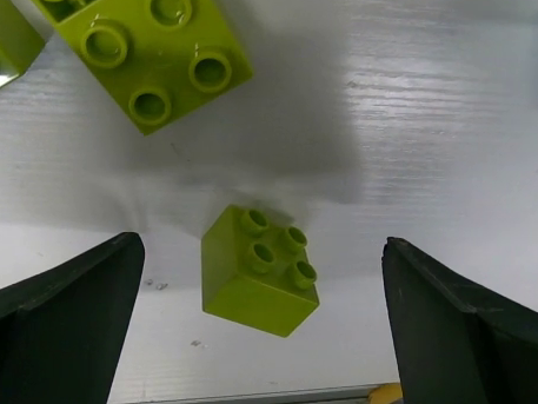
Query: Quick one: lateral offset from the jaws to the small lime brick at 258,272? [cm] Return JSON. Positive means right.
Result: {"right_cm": 0.1}
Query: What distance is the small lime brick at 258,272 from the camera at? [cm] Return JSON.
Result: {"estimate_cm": 13.5}
